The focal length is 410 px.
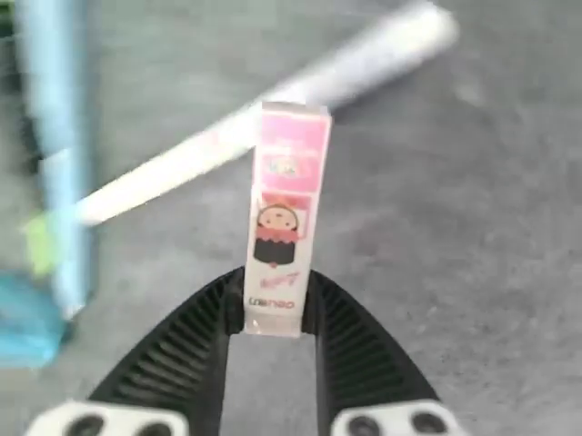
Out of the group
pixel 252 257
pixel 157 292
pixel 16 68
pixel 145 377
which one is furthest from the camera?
pixel 157 292

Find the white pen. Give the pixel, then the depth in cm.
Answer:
(218, 142), 14.8 cm

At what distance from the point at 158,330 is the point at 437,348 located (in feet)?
0.441

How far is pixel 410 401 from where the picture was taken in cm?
8.1

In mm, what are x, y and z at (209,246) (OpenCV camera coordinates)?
(-37, 12, 169)

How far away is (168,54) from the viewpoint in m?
0.142

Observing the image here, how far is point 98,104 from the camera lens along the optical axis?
14.8 centimetres

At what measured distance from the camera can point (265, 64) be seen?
14.3 centimetres

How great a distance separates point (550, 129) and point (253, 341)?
0.483ft

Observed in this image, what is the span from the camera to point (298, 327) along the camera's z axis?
12.1cm

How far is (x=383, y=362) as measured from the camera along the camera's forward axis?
3.61 inches

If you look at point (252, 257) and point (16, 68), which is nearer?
point (252, 257)

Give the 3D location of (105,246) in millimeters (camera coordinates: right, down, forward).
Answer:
(-80, 12, 169)

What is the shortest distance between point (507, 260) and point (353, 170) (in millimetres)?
76

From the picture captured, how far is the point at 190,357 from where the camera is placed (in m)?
0.092

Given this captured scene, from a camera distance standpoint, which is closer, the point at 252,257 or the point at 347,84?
the point at 252,257

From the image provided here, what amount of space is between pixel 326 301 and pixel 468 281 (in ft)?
0.284

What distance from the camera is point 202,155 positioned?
14.8 centimetres
